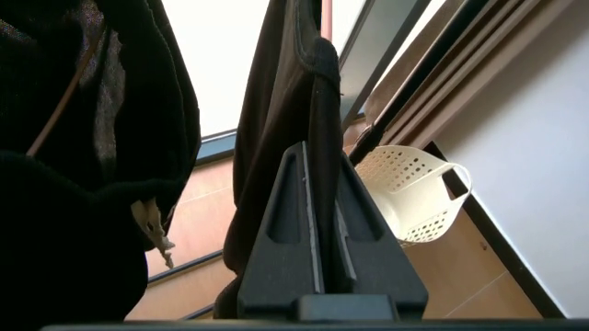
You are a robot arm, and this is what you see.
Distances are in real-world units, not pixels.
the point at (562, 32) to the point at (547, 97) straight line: 0.21 metres.
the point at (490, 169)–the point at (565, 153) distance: 0.28 metres.
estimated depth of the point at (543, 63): 1.04 metres.
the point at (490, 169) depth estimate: 1.32 metres.
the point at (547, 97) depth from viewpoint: 1.06 metres.
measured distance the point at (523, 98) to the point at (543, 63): 0.14 metres.
